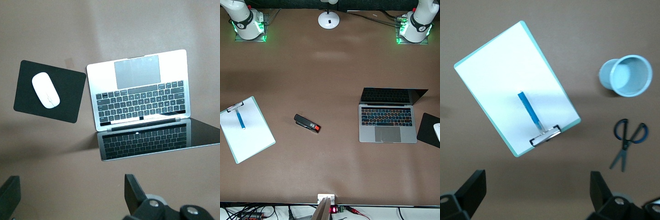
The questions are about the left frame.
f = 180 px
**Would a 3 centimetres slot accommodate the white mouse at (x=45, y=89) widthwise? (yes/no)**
no

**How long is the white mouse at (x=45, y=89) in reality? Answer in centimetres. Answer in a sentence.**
The physical length of the white mouse at (x=45, y=89) comes to roughly 11.2 centimetres.

